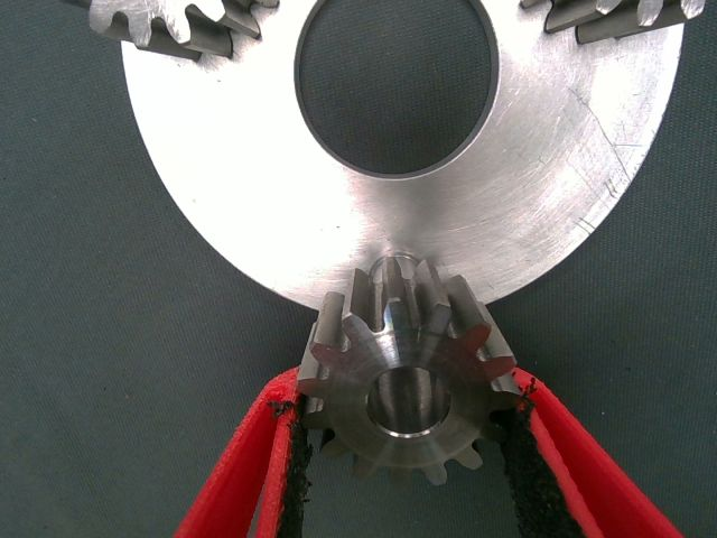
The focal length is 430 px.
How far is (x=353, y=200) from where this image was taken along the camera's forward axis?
11.7 centimetres

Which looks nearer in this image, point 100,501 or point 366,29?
point 366,29

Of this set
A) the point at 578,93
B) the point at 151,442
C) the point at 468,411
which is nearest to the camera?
the point at 468,411

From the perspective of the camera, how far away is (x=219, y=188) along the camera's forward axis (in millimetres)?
116

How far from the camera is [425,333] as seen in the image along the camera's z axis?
2.93 inches

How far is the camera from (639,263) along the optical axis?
12.9cm

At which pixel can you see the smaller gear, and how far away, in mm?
(406, 382), 82 mm

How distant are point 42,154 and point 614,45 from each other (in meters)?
0.156

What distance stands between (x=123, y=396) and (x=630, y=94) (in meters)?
0.182

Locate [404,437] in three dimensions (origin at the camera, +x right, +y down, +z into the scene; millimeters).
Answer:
(8, 33, 81)

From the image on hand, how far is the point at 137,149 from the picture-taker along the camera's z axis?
0.121m

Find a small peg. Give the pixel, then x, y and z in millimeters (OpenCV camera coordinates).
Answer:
[394, 270], at (7, 2, 96)

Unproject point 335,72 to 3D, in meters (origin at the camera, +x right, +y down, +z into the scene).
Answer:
(-0.008, -0.049, 0.111)

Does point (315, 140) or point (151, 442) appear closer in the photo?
point (315, 140)

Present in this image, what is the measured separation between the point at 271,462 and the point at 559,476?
4.5cm

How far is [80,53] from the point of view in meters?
0.113

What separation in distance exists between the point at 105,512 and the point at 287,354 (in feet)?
0.358

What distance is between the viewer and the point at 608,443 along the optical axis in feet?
0.505

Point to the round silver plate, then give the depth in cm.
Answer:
(538, 191), 11.5 cm

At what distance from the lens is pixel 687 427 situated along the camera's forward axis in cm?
15.0
